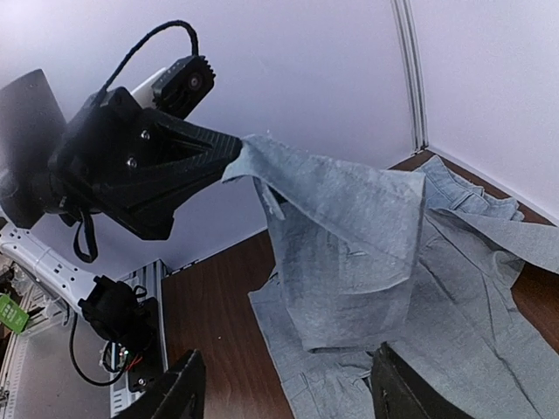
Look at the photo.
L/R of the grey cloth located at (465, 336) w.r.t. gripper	Right.
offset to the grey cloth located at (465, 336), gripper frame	Right by 9.2 inches, down by 7.6 inches, forward by 6.2 inches.
